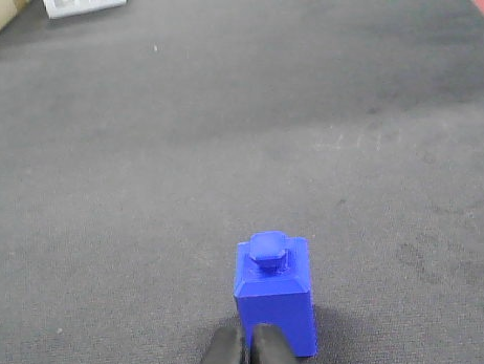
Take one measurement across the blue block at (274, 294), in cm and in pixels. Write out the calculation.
Physical size ≈ 4.4 cm
Opposite edges: (235, 298), (310, 291)
Size in the image = √((310 − 235)² + (298 − 291)²) = 75 px
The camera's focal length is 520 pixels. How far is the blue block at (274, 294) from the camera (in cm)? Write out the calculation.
Depth = focal length × physical size / size in the image = 520 × 4.4 / 75 = 30.5 cm
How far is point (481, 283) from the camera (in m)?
0.372
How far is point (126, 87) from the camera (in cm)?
68.4
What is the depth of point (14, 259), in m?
0.463
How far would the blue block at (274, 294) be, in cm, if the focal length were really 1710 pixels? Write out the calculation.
Depth = focal length × physical size / size in the image = 1710 × 4.4 / 75 = 100.3 cm
